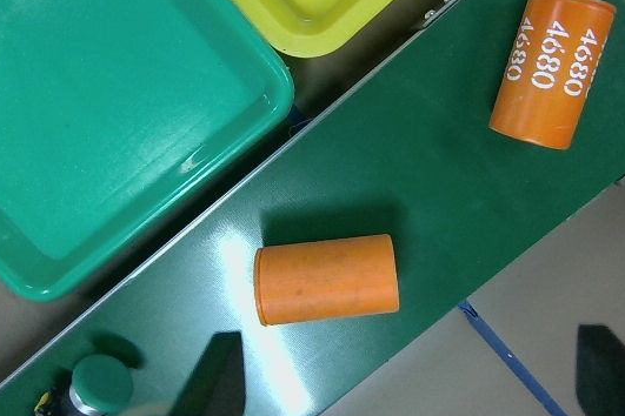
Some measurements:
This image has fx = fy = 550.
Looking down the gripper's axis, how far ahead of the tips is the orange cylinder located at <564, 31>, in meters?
0.145 m forward.
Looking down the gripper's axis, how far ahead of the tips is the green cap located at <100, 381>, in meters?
0.168 m forward.
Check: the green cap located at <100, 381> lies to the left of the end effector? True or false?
true
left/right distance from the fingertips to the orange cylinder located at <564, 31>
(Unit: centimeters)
9.4 cm right, roughly.
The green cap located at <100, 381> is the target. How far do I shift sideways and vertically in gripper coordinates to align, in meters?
It's 0.178 m left and 0.110 m down in the gripper's frame.
